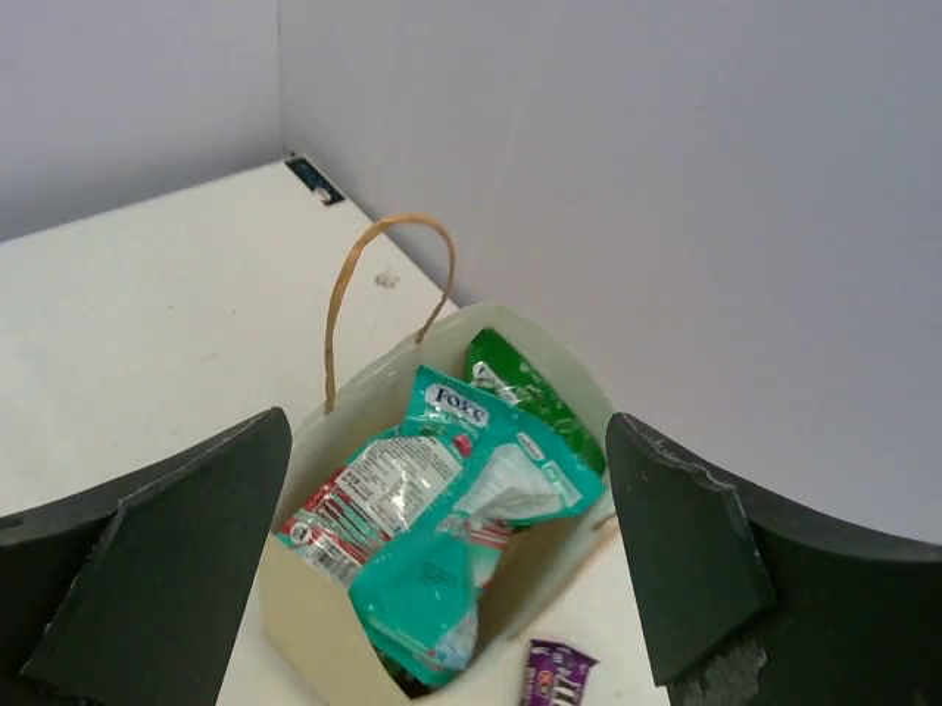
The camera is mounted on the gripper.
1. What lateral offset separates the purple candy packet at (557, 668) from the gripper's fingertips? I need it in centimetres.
Something like 7.9 centimetres right.
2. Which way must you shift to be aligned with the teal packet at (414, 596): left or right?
Confirmed: left.
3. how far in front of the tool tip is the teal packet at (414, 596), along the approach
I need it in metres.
0.017 metres more.
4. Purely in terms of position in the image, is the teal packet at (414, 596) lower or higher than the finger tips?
The teal packet at (414, 596) is lower in the image.
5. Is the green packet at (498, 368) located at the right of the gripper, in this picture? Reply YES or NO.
YES
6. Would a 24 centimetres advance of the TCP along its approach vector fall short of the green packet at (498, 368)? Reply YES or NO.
NO
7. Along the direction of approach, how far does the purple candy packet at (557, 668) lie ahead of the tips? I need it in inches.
1.0 inches or so.
